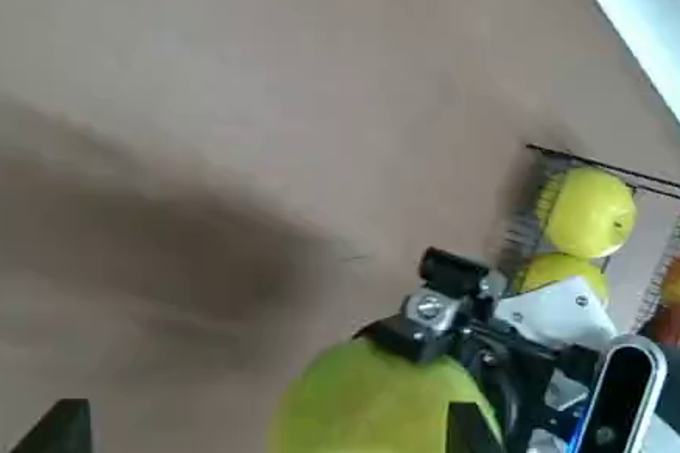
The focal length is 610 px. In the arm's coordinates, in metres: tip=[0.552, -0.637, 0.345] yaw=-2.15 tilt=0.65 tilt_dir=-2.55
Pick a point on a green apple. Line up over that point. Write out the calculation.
Green apple: at (358, 435)
Where the gripper would land: (17, 143)
Offset right in the picture ≈ 0.064 m
Offset up in the picture ≈ -0.070 m
Picture right, in the arm's axes = (cos(yaw), sin(yaw)) = (cos(-2.15), sin(-2.15)) = (-0.547, -0.837)
Picture up, in the arm's axes = (-sin(yaw), cos(yaw)) = (0.837, -0.547)
Move = offset right · picture right + offset up · picture up = 0.064 · (-0.547, -0.837) + (-0.070) · (0.837, -0.547) = (-0.094, -0.015) m
New position = tip + move = (0.552, -0.637) + (-0.094, -0.015) = (0.458, -0.652) m
Distance to move = √((-0.094)² + (-0.015)²) = 0.095 m
Lined up before moving (within 0.02 m)? 0.095 ≥ 0.02, so no
